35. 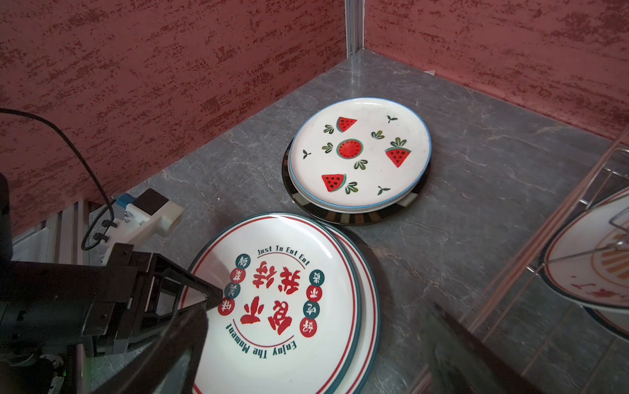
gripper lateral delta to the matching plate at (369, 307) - 2 inches right
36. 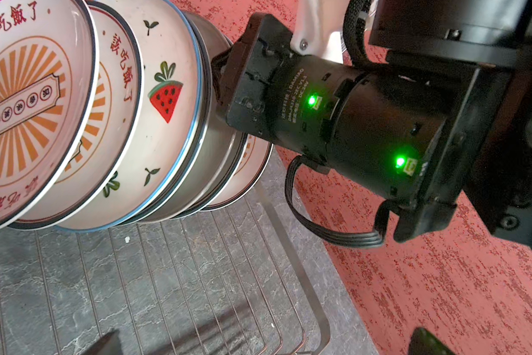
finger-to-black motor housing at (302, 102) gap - 5 inches
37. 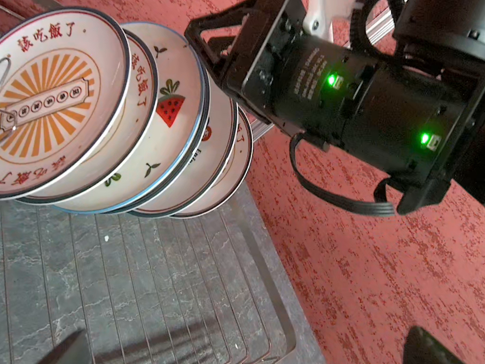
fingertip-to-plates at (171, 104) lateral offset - 3 inches left
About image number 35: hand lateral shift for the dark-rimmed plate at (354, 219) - 2 inches right
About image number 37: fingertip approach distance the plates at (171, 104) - 10 inches
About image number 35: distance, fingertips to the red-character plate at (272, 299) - 7 inches
